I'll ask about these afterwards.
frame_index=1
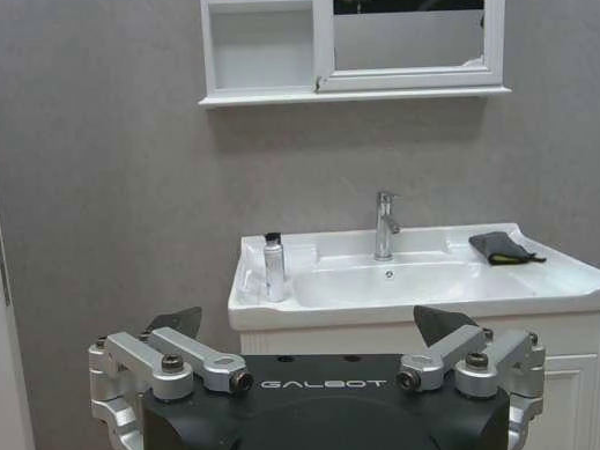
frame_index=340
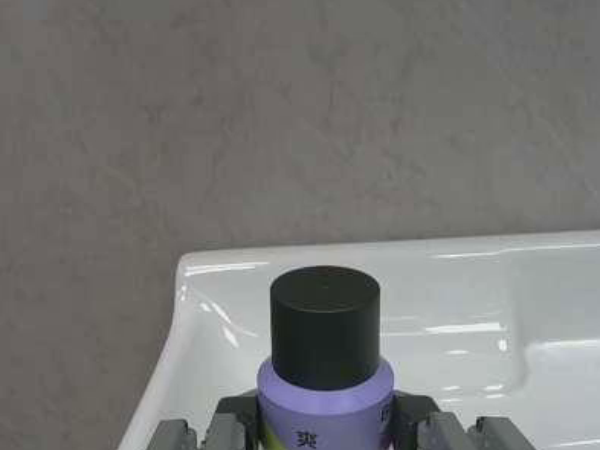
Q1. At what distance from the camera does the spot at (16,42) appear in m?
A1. 0.37

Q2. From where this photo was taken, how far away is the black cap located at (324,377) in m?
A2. 0.19

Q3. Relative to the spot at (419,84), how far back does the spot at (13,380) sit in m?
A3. 0.08

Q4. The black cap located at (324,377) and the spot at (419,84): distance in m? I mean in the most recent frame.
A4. 0.23

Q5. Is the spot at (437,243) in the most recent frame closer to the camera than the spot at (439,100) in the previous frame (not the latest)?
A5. Yes.

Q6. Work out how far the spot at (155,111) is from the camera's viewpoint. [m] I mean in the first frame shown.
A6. 1.23

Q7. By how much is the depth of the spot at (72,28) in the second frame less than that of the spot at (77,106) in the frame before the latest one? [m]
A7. 0.85

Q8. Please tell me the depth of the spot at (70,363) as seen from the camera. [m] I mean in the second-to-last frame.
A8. 1.36

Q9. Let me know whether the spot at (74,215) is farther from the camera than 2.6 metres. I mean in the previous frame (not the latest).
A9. No.

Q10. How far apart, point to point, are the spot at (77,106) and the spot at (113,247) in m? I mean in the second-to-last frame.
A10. 0.41

